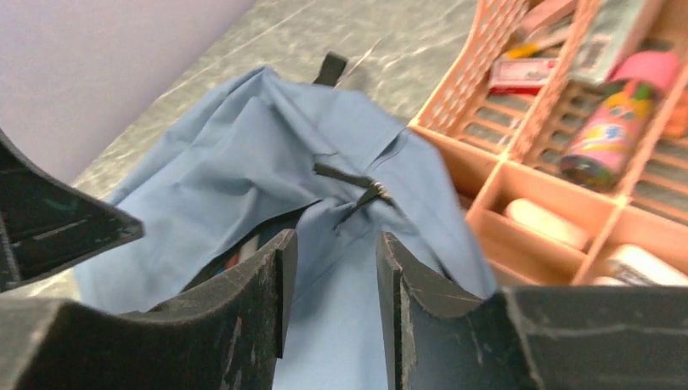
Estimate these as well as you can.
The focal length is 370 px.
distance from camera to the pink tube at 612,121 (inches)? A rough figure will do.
approx. 12 in

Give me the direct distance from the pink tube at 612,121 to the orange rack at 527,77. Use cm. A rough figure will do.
approx. 11 cm

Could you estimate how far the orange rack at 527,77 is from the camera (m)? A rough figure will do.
approx. 0.38 m

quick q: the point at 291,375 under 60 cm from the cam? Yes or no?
yes

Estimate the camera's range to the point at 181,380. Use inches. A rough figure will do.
approx. 2 in

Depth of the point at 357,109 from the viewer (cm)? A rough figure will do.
approx. 32 cm

